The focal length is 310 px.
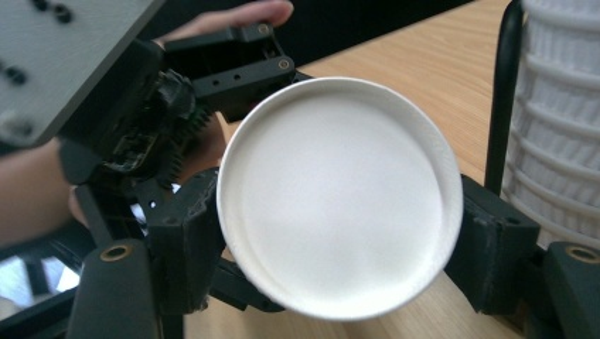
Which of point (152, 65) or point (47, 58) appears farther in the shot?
point (152, 65)

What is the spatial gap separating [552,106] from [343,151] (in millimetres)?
73

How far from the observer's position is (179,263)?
6.9 centimetres

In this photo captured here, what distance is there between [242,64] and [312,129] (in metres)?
0.095

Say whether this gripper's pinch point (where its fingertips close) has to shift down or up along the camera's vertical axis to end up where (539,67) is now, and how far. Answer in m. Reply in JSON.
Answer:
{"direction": "up", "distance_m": 0.039}

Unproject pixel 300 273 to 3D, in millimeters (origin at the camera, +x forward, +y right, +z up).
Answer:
(75, 0, -26)

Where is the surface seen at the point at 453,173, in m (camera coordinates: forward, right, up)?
(0.079, 0.040, -0.001)

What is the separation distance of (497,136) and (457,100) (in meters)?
0.214

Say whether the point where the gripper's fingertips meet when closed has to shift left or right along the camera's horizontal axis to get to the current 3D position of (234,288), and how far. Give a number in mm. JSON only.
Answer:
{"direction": "left", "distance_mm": 36}

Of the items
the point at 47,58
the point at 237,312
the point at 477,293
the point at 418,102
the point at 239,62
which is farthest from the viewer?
the point at 418,102

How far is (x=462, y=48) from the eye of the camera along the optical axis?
39.6 cm

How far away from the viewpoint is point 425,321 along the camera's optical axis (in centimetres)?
15.7

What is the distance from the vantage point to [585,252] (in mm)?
66

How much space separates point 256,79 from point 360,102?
76 millimetres

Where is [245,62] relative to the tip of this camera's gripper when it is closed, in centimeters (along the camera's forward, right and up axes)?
(4.8, -3.7, 6.2)

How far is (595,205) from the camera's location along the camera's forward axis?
0.330 feet

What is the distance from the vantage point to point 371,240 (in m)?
0.077

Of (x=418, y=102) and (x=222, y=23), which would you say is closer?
(x=222, y=23)

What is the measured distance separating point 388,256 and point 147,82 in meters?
0.126

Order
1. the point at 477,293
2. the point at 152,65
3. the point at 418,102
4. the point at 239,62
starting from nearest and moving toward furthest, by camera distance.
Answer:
the point at 477,293 → the point at 152,65 → the point at 239,62 → the point at 418,102

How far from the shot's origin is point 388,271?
75mm

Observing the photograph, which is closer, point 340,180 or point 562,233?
point 340,180

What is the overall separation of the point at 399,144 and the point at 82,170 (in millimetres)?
132

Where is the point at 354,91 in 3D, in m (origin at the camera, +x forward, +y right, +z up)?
(0.082, 0.015, 0.021)

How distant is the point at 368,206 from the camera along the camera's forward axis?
0.079 m

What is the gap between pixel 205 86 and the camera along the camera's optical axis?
145 mm

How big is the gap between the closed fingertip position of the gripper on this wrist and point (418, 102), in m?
0.255
